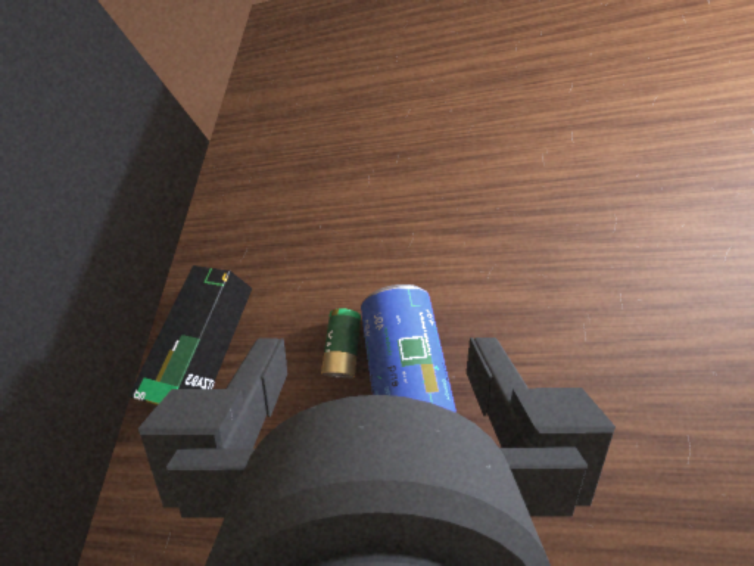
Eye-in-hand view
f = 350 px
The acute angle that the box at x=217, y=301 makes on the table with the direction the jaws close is 76°.
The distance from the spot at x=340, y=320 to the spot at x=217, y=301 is 0.107 m.
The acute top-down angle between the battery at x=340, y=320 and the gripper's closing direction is 85°.
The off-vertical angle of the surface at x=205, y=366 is 0°.
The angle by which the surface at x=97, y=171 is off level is 90°.
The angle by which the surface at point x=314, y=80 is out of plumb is 90°.
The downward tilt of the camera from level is 62°.
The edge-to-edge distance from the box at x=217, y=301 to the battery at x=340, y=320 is 0.090 m.
